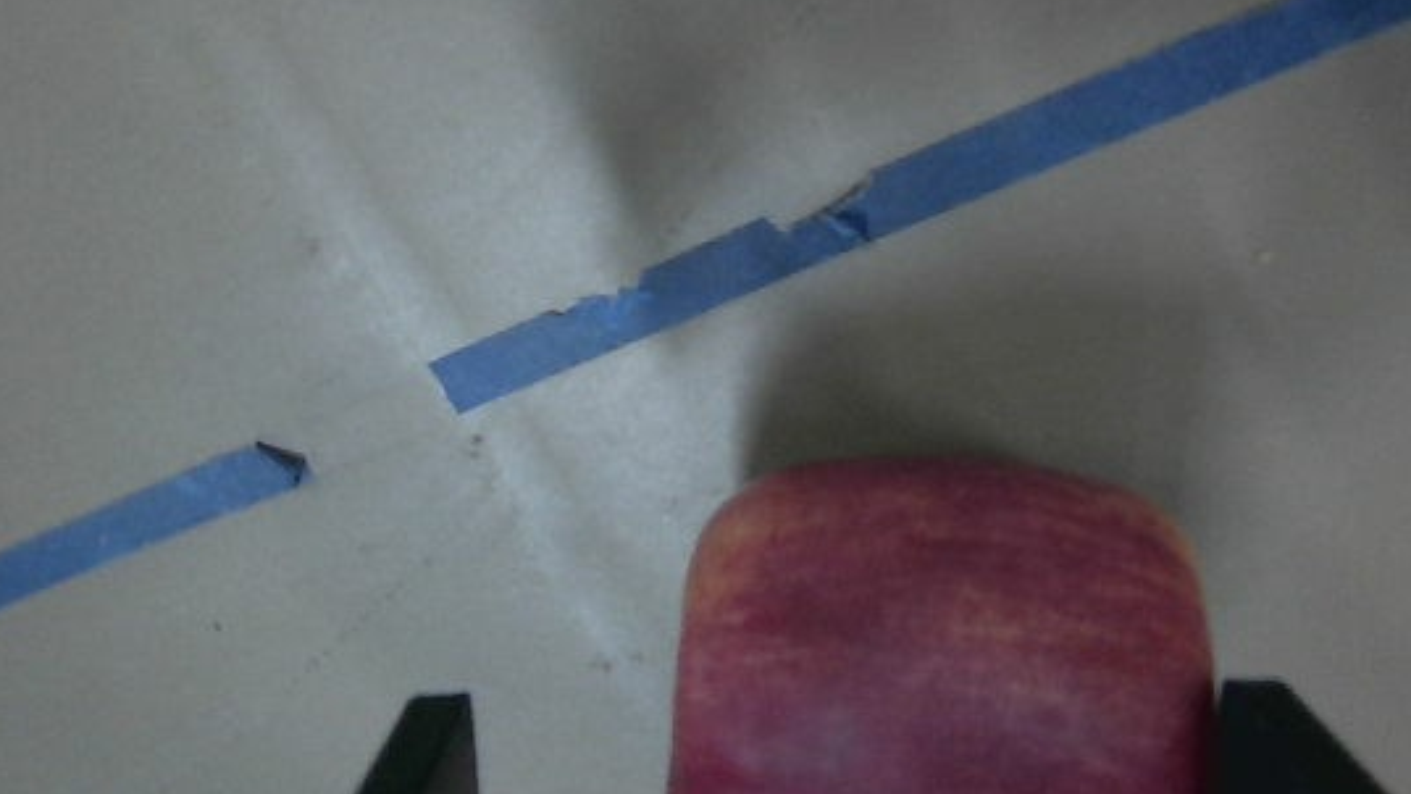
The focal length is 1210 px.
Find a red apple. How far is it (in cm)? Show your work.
Pixel: (944, 692)
Edge pixels: (679, 682), (1209, 682)
Apparent size = 1209 − 679 = 530 px
Physical size ≈ 6.8 cm
Distance from the camera = focal length × physical size / apparent size = 1210 × 6.8 / 530 = 15.5 cm
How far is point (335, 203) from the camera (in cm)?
17.9
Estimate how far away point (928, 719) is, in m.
0.144
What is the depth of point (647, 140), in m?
0.171
